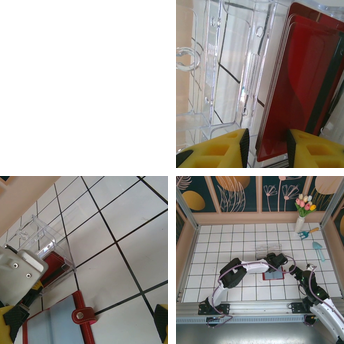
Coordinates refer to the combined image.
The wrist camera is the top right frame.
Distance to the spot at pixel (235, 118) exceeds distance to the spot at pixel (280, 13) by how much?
3.4 in
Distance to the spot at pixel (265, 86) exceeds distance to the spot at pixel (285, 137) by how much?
2.8 in
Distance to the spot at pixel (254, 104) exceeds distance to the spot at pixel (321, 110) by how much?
3.4 in
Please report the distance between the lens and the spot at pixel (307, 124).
3.6 in
